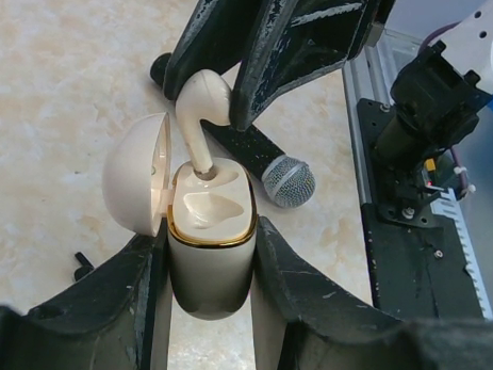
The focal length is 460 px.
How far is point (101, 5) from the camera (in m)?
0.623
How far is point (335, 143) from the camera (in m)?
0.571
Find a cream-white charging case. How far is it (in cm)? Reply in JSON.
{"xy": [207, 208], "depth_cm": 11.7}
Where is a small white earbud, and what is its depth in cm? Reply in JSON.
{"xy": [203, 99], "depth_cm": 12.9}
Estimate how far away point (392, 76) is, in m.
0.696
